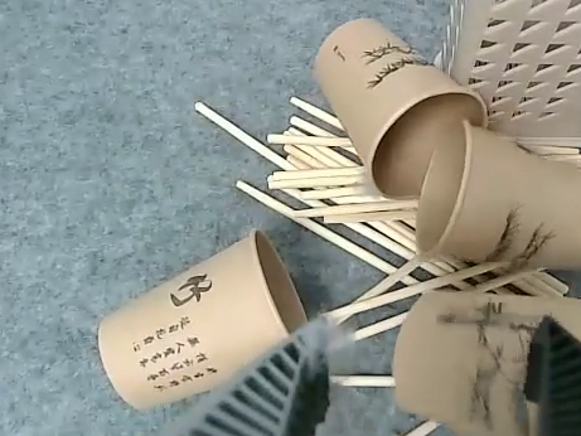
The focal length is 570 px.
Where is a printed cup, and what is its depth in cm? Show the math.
Location: (201, 332)
Opposite edges: (110, 379), (289, 276)
Span in the image = sqrt((289 - 110)^2 + (379 - 276)^2) = 207 px
Actual span: about 10.4 cm
Depth = focal length * actual span / span in the image = 570 * 10.4 / 207 = 28.6 cm
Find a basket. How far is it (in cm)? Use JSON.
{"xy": [565, 53], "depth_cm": 27.7}
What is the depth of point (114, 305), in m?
0.330
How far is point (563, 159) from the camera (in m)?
0.358
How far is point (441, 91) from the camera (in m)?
0.272
